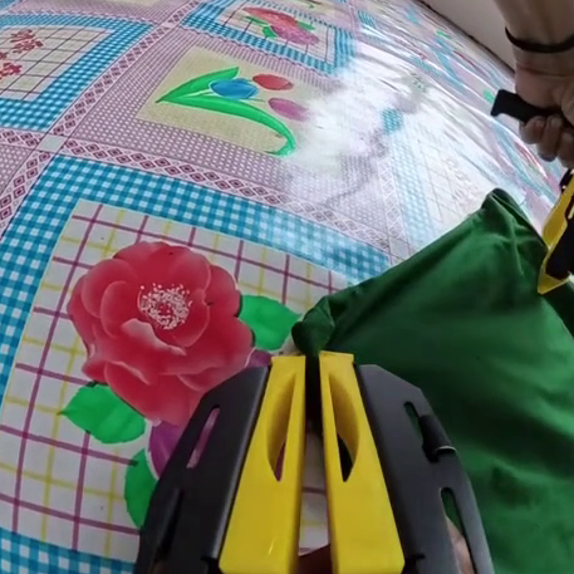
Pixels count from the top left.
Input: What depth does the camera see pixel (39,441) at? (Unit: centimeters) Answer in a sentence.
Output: It's 14.9 cm away.
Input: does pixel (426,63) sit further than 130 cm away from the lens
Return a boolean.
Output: False
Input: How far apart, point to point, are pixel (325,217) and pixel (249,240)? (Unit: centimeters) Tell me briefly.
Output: Around 8.1 cm.
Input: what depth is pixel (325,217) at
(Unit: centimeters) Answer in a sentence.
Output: I'd say 30.6 cm.
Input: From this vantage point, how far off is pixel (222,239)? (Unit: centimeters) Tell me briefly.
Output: Depth: 25.3 cm.
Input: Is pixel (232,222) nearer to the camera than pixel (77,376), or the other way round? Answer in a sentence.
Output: Pixel (77,376) is nearer.
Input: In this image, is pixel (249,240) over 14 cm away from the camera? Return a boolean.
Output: True
